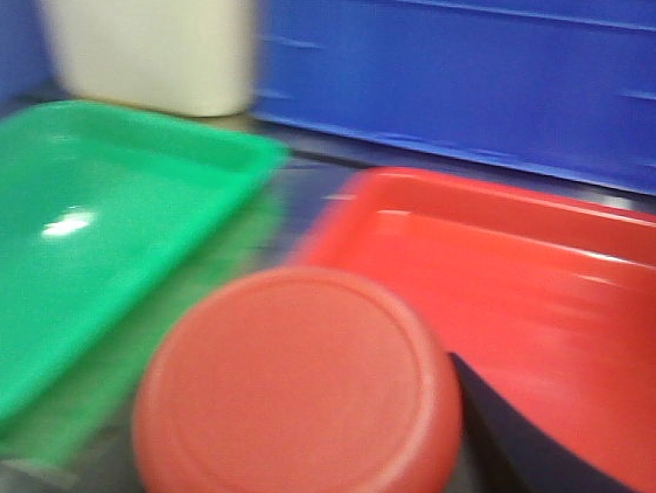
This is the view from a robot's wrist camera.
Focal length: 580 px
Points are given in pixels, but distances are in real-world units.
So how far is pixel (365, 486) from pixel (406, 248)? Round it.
Around 36 cm.

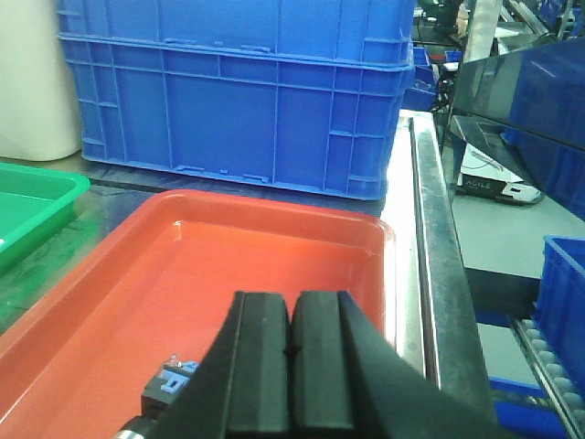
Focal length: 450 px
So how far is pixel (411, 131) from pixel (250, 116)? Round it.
Around 35 cm.

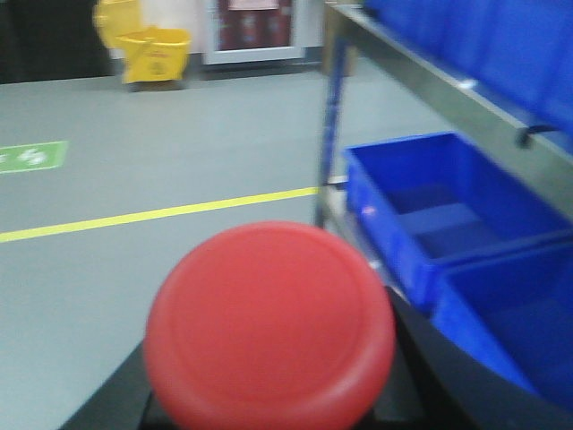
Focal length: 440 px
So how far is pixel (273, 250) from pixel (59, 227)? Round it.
Around 194 cm.

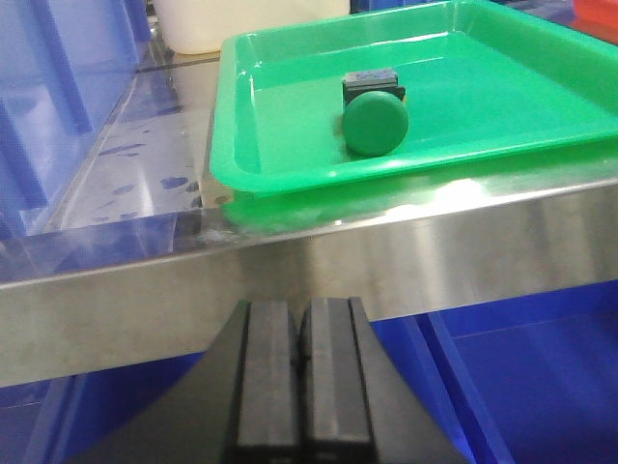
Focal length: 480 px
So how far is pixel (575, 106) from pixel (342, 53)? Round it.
Around 23 cm.

